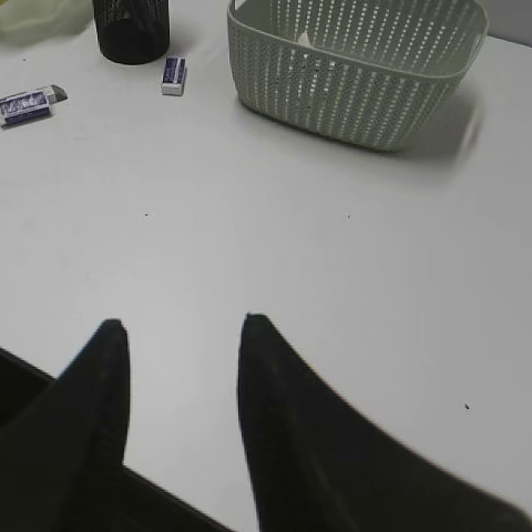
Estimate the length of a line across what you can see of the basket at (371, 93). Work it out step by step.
Real size ~ 18.7 cm
Edge pixels: (233, 75), (463, 75)
Apparent size = 463 - 233 = 230 px
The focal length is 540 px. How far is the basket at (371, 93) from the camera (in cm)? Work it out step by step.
Distance from the camera = focal length * real size / apparent size = 540 * 18.7 / 230 = 43.9 cm
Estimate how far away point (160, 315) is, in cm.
38.2
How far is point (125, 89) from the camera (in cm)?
54.1
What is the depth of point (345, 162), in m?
0.476
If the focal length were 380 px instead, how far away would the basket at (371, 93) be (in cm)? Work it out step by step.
Distance from the camera = focal length * real size / apparent size = 380 * 18.7 / 230 = 30.9 cm
